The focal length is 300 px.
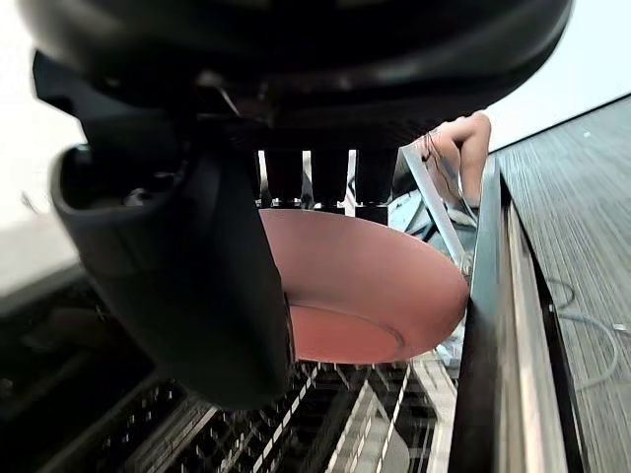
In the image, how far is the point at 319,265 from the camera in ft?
0.34

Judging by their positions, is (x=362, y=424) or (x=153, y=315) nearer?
(x=153, y=315)

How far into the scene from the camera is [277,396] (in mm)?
82

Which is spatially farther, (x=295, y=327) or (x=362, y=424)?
(x=362, y=424)

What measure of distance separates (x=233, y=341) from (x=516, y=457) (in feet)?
0.35

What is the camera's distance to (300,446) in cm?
39.4

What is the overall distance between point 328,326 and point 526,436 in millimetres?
86

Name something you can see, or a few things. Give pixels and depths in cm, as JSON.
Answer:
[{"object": "bowl", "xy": [366, 287], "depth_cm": 10.8}]

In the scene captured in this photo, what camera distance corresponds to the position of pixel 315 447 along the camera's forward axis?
398 mm

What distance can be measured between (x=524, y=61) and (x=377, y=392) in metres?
0.54

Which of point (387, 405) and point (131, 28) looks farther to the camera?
point (387, 405)

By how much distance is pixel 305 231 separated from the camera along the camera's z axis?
4.18 inches

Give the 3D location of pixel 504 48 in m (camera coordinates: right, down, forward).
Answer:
(0.029, -0.031, 0.047)

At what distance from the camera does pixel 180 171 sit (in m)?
0.05

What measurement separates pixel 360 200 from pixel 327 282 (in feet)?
0.21

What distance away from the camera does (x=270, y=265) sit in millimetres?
72

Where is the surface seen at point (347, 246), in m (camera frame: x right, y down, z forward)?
(0.010, 0.002, 0.107)

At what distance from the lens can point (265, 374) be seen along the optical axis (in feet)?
0.24
